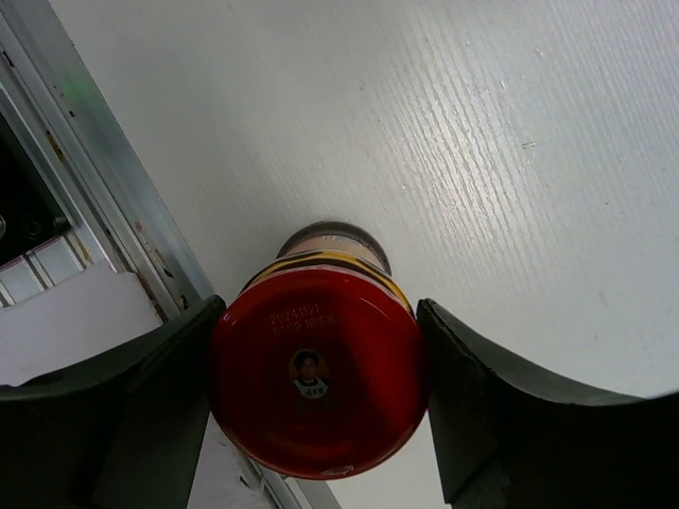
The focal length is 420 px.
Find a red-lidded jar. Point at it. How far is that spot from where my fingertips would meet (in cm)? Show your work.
Where the fingertips would meet: pixel (322, 307), depth ~ 14.9 cm
Red-lidded jar: pixel (319, 376), depth ~ 11.5 cm
Ahead = object depth - fingertip depth = 11.5 - 14.9 = -3.4 cm
Right of the fingertips ~ 0.1 cm
Down from the fingertips ~ 1.6 cm
Distance = sqrt(ahead**2 + right**2 + down**2) = sqrt((-3.4)**2 + 0.1**2 + 1.6**2) = 3.8 cm
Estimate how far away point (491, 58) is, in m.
0.223
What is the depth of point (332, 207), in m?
0.242
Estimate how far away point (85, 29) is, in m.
0.227
